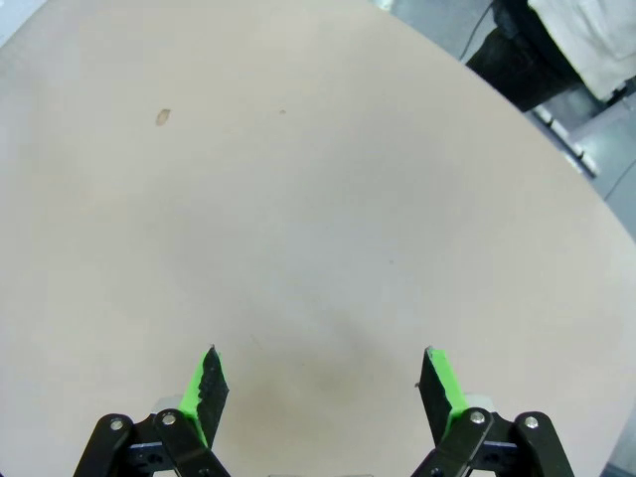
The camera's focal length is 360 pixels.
[request] Give the 3D distance separating the surface at (351, 200) and the surface at (20, 247). [cm]
[reply] about 28.0 cm
[request] Give the 3D distance separating the surface at (413, 267) and the surface at (397, 128). [cm]
[reply] about 11.9 cm
[request] Give the 3D distance separating the surface at (474, 207) and the surface at (568, 296). [cm]
[reply] about 13.8 cm
[request] Does the gap between the lens and the surface at (451, 228) exceed 19 cm? Return a boolean.
[reply] true
